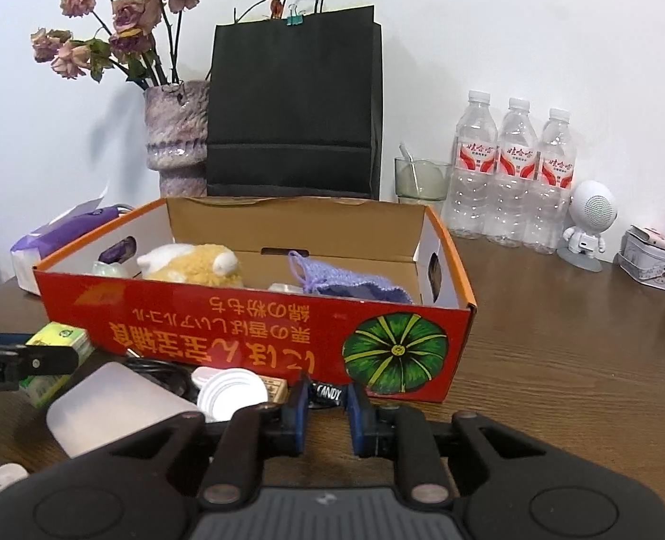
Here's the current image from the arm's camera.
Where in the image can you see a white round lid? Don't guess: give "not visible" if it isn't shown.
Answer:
(231,389)
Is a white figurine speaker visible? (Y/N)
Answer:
Y.
